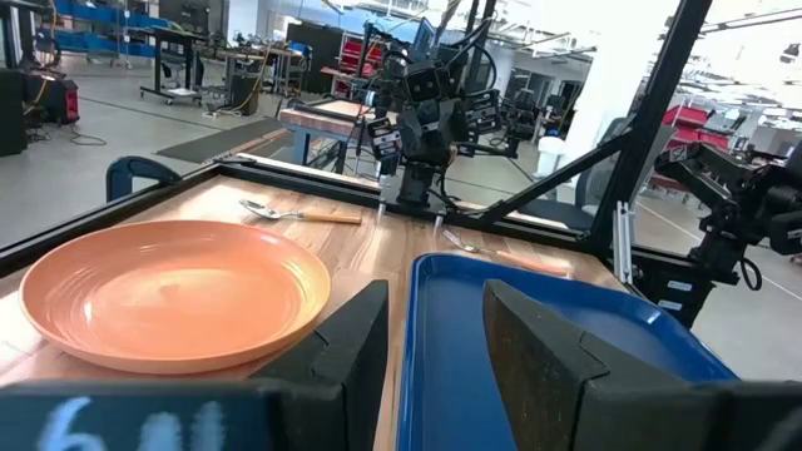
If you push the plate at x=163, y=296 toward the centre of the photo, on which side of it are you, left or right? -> left
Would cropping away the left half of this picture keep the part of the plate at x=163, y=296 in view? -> no
